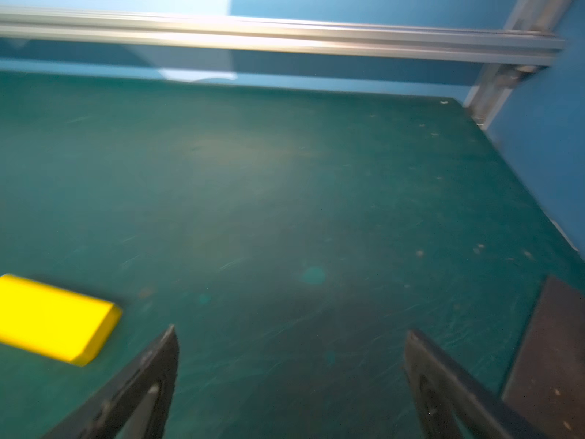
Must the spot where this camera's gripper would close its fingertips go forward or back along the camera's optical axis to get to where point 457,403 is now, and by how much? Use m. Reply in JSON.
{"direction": "back", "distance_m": 0.030}

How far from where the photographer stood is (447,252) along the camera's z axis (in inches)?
9.02

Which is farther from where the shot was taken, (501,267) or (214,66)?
(214,66)

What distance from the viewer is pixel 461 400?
6.5cm

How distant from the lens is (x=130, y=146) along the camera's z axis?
0.296 m

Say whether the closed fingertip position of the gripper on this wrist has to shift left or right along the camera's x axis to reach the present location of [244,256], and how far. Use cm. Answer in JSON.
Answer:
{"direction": "left", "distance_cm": 4.0}

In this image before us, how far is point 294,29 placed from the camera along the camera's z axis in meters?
0.327

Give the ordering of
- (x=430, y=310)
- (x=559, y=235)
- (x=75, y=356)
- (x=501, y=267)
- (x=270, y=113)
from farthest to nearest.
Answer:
1. (x=270, y=113)
2. (x=559, y=235)
3. (x=501, y=267)
4. (x=430, y=310)
5. (x=75, y=356)

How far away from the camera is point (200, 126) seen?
331mm

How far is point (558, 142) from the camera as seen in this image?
1.020 feet

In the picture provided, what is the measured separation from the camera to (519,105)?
36.4cm

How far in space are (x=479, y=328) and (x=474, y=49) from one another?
0.331 m

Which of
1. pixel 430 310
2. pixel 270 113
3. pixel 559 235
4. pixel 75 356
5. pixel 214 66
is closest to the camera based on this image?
pixel 75 356

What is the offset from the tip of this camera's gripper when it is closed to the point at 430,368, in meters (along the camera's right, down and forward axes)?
(0.046, -0.003, -0.015)

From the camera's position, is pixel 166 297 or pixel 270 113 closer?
pixel 166 297

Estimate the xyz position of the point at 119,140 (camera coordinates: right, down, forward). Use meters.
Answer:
(-0.220, -0.093, 0.303)

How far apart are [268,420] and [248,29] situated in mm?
405

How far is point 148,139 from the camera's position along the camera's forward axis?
0.308m

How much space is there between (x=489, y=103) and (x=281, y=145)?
0.355 metres

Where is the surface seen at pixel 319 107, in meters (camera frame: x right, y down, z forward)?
(0.042, -0.164, 0.380)

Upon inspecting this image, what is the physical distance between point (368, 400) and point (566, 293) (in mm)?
191

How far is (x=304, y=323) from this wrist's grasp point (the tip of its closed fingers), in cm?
9.0

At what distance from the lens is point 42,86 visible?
0.379m

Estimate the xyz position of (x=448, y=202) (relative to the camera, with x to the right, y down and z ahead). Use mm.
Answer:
(167, -18, 269)

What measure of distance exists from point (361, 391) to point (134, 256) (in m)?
0.198

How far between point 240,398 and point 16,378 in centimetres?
14.1
